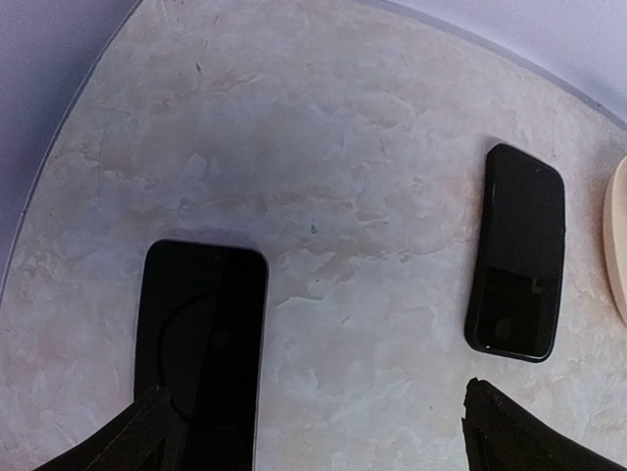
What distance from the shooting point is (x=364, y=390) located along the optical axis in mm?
187

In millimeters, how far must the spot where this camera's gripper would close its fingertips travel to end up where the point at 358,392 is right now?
103

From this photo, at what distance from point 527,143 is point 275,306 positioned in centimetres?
23.7

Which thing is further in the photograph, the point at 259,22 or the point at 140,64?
the point at 259,22

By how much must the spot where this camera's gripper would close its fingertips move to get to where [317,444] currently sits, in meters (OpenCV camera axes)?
(0.001, 0.069, 0.082)

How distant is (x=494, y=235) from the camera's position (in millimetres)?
206

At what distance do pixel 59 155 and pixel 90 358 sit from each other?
141 mm

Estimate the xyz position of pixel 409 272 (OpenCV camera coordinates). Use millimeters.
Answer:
(58, 22, 206)

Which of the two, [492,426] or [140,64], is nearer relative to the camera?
[492,426]

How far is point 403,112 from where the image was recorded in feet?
0.767

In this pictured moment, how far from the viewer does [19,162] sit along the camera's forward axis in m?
0.191

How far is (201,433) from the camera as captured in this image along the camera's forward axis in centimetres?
16.2

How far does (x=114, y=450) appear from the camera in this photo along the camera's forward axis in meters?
0.060

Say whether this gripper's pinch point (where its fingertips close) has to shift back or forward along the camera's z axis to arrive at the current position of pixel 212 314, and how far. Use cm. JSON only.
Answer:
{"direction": "forward", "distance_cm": 8.3}

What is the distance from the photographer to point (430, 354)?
196mm

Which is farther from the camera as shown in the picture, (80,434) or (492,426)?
(80,434)

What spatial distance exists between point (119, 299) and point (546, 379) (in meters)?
0.295

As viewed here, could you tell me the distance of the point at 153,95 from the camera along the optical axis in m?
0.214

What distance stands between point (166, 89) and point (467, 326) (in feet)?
0.846

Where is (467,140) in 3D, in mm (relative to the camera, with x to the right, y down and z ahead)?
(115, -71, 236)

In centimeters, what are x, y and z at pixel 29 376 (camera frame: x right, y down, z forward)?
(-18.6, 9.1, 15.9)

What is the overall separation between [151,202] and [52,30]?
0.178 m

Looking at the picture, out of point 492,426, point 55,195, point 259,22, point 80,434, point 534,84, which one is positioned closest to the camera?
point 492,426

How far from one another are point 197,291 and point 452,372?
0.526ft

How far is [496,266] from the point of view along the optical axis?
0.201 m

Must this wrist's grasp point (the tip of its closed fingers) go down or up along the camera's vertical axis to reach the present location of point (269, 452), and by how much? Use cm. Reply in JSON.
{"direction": "down", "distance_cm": 7.4}

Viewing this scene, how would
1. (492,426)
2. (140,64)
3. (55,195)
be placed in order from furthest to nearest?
1. (140,64)
2. (55,195)
3. (492,426)
